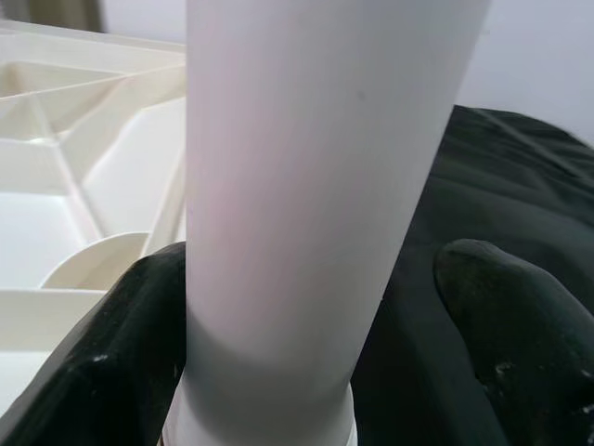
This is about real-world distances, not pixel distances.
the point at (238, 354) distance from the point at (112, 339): 2.0 cm.
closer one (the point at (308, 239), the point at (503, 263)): The point at (308, 239).
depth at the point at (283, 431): 7.5 cm.
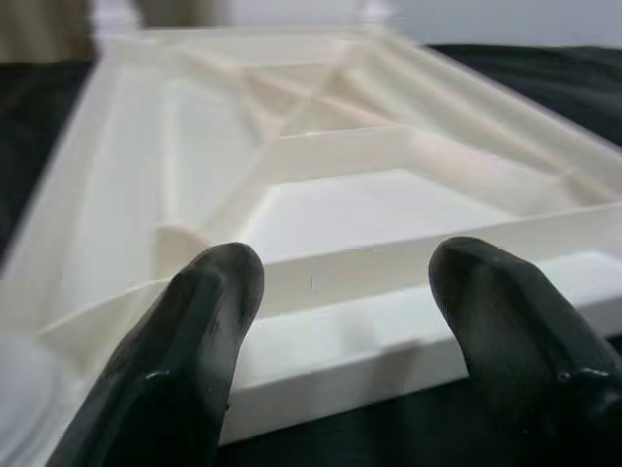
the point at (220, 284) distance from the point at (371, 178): 20.4 cm.
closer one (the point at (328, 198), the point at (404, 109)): The point at (328, 198).
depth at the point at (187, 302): 6.8 cm.
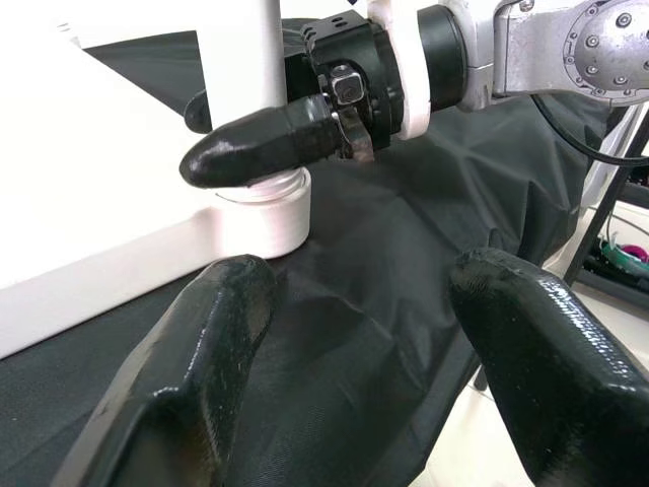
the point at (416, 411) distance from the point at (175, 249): 12.7 cm.
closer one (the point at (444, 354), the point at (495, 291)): The point at (495, 291).
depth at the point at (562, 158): 32.0 cm.
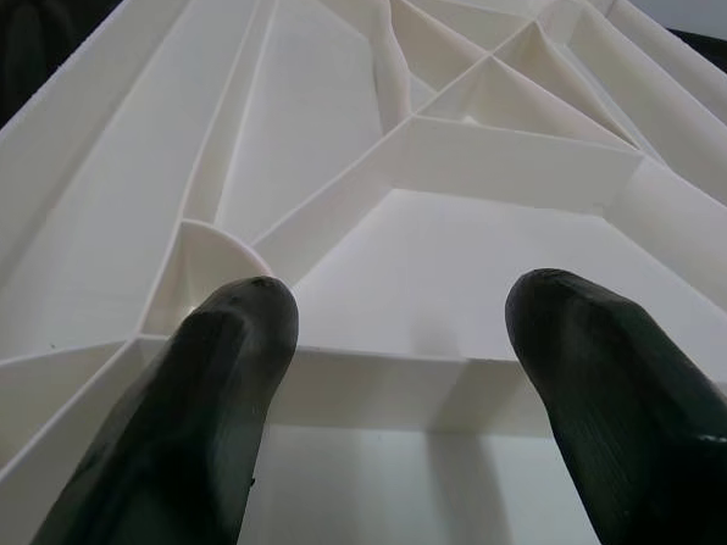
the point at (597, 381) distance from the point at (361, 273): 9.3 cm.
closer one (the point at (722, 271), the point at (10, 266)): The point at (10, 266).
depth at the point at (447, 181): 19.8 cm.
